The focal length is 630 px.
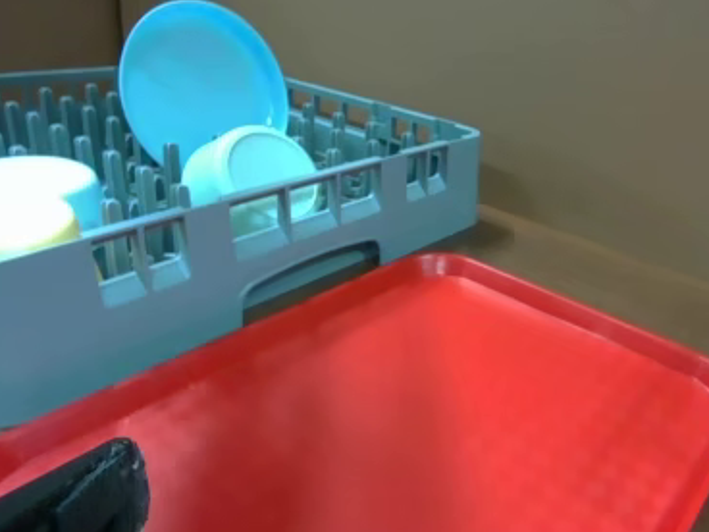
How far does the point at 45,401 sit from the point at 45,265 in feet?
0.274

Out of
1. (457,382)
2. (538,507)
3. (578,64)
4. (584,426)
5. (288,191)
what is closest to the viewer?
(538,507)

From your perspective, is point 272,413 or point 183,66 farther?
point 183,66

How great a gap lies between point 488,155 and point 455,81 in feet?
0.308

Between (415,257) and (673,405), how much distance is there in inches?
9.75

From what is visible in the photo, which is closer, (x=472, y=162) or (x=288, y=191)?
(x=288, y=191)

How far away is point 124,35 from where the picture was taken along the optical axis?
3.295ft

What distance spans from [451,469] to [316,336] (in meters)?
0.157

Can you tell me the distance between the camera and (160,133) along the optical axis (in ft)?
2.001

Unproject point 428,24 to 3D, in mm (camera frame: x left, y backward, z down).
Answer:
(-87, -714, -282)

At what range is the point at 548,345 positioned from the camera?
46.0cm

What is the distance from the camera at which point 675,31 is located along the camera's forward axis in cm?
52.4

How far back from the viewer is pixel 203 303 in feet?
1.478

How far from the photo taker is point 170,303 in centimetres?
43.3

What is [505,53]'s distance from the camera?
0.653 m

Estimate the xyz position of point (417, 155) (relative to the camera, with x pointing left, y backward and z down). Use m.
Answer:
(-0.059, -0.574, -0.103)

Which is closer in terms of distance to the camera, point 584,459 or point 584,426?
point 584,459

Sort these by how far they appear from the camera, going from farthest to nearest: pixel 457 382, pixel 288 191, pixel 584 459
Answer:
pixel 288 191 → pixel 457 382 → pixel 584 459

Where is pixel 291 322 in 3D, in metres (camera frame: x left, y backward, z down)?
(0.043, -0.471, 0.041)

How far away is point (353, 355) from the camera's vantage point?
0.447 meters

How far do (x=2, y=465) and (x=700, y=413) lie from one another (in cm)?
40.6

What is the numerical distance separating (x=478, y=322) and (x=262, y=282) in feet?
0.553

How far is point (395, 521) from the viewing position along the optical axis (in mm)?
321
